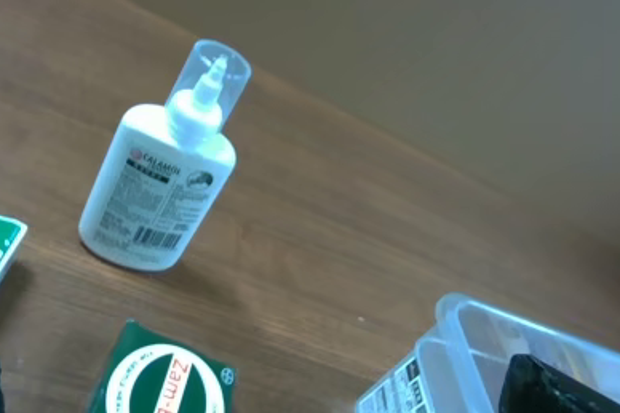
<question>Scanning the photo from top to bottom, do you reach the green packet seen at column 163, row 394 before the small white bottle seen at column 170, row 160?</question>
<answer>No.</answer>
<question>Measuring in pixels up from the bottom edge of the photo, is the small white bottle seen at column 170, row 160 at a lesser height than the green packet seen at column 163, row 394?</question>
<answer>No.</answer>
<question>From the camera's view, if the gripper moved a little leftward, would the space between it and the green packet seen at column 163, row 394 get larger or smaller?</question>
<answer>Smaller.</answer>
